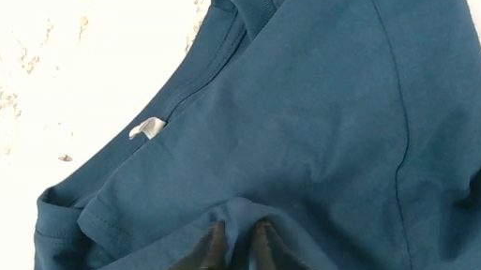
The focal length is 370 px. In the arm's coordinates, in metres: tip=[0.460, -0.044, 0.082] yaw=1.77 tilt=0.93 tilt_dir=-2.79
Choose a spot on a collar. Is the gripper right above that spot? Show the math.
Collar: pixel (219, 42)
Where the gripper would land: (263, 220)
Gap right in the picture ≈ -0.023 m
Gap up in the picture ≈ 0.103 m
Picture right, in the arm's axes = (cos(yaw), sin(yaw)) = (cos(1.77), sin(1.77)) = (-0.198, 0.980)
Picture up, in the arm's axes = (-sin(yaw), cos(yaw)) = (-0.980, -0.198)
Move = gap right × picture right + gap up × picture up = -0.023 × (-0.198, 0.980) + 0.103 × (-0.980, -0.198) = (-0.096, -0.043) m
New position = tip + move = (0.460, -0.044) + (-0.096, -0.043) = (0.364, -0.087) m
Distance to move = √((-0.096)² + (-0.043)²) = 0.105 m
Lined up (within 0.02 m)? 0.105 ≥ 0.02, so no
